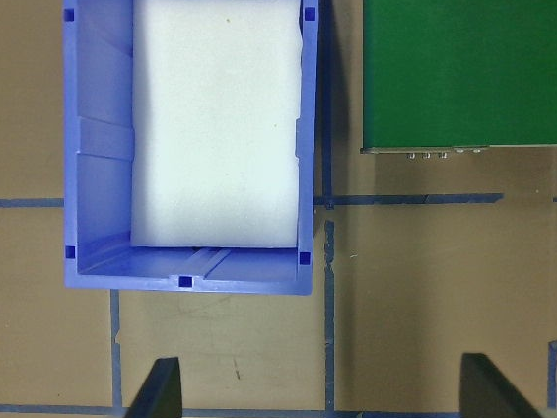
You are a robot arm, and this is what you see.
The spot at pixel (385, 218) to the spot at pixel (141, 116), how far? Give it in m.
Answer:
0.278 m.
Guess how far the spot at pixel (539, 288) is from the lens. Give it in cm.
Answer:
48.4 cm.
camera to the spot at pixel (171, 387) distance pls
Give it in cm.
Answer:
13.1 cm.
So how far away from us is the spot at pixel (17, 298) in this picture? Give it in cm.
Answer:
53.0 cm.
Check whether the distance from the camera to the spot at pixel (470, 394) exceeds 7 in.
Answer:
Nope.
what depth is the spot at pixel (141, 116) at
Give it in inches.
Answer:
18.4 in.
